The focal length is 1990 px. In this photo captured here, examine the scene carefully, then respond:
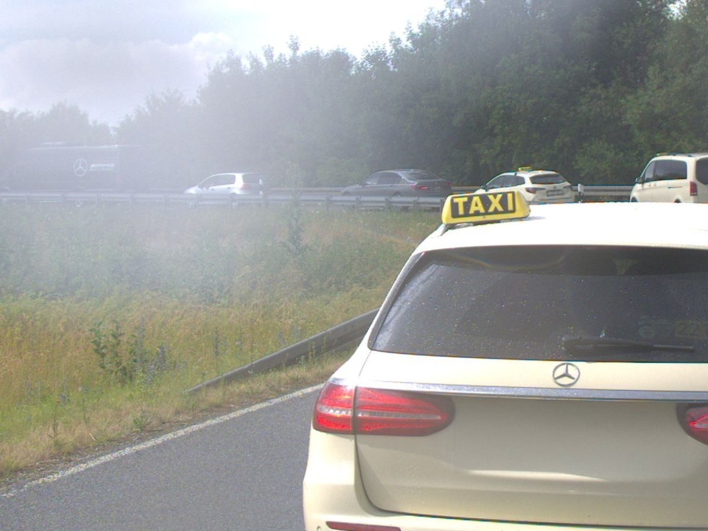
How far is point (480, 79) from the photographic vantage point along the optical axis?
77.1m

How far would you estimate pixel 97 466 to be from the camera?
11.3m

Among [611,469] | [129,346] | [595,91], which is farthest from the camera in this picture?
[595,91]

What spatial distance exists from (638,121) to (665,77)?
19.0 feet

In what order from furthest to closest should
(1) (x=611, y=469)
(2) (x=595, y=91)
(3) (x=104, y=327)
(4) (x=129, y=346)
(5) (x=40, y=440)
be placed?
1. (2) (x=595, y=91)
2. (3) (x=104, y=327)
3. (4) (x=129, y=346)
4. (5) (x=40, y=440)
5. (1) (x=611, y=469)

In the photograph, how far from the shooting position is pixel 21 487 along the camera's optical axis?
409 inches

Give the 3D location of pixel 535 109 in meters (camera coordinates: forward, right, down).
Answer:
(73.04, 6.67, -5.70)

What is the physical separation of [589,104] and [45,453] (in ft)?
223

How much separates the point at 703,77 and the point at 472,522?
6556 cm

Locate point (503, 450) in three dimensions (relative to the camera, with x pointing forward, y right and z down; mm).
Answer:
(5696, 426, 524)

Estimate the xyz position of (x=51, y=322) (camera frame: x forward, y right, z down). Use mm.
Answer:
(24087, -3674, 681)

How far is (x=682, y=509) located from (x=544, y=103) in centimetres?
6825

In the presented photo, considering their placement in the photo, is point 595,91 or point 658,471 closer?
point 658,471

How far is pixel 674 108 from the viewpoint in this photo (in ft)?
228

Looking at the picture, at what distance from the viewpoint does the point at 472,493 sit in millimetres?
5723

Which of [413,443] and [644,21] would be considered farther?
[644,21]

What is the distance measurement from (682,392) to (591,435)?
29cm

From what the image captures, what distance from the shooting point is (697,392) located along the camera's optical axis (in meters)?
5.61

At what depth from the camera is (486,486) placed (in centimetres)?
572

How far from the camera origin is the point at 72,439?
12085mm

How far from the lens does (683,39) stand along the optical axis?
75.3 metres

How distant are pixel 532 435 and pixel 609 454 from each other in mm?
227

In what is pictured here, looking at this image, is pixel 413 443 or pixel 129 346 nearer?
pixel 413 443
